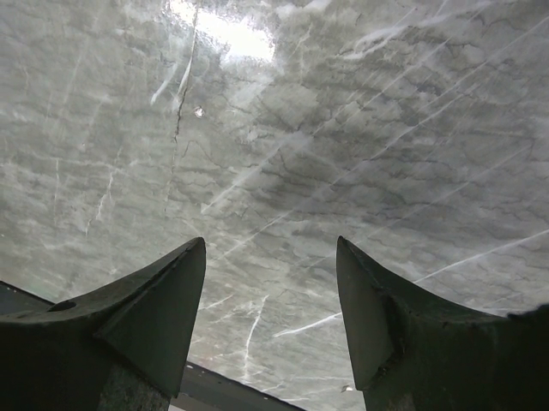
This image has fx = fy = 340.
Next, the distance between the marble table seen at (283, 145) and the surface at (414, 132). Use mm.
54 mm
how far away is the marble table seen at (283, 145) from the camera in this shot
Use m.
0.15 m
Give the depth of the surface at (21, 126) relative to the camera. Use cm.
18 cm
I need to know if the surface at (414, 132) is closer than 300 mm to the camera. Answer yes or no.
Yes
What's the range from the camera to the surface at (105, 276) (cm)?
26 cm
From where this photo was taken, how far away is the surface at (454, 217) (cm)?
15 cm
